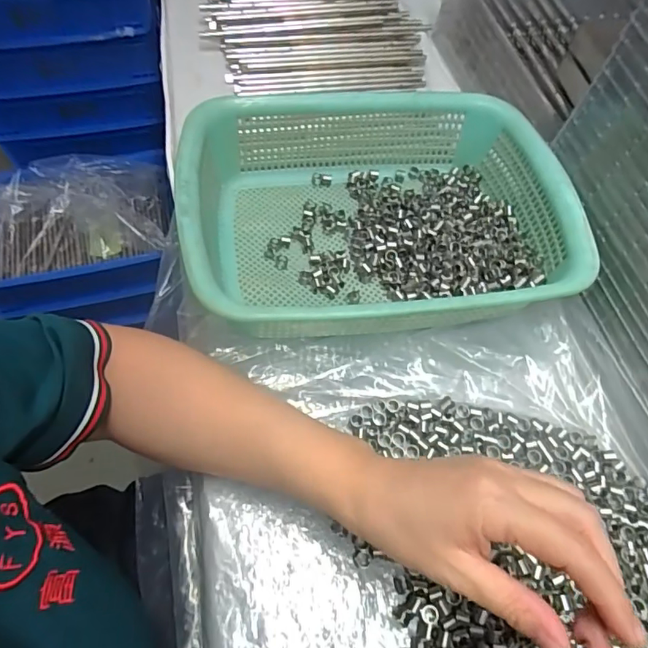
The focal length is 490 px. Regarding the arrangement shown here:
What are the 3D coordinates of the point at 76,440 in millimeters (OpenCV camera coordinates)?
(-152, 72, 302)

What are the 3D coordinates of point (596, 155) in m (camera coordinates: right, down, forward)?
(0.203, -0.125, 0.364)

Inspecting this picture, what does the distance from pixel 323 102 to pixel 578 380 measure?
311 millimetres

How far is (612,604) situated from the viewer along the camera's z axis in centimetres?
19.7

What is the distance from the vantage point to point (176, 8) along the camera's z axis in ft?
1.971

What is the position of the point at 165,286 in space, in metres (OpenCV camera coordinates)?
(-0.130, -0.031, 0.400)

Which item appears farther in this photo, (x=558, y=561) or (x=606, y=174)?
(x=606, y=174)

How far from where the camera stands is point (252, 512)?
0.322 meters

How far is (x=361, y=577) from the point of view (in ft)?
1.010

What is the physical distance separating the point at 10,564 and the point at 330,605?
176 millimetres

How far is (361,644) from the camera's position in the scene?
0.949 ft

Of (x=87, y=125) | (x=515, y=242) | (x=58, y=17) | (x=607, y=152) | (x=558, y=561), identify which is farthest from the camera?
(x=87, y=125)

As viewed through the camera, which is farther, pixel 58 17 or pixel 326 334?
pixel 58 17

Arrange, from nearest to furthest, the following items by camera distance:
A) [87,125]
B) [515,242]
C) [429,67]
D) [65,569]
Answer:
[65,569]
[515,242]
[429,67]
[87,125]

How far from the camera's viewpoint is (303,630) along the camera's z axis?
29.0cm

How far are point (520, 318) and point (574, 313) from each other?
0.137 ft

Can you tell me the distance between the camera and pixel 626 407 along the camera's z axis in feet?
1.196

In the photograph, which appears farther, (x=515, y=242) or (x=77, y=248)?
(x=77, y=248)

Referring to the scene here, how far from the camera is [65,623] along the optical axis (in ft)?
0.793

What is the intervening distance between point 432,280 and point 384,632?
0.249 meters

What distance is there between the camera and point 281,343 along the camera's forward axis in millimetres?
378

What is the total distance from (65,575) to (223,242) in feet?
0.853

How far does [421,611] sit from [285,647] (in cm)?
8.4
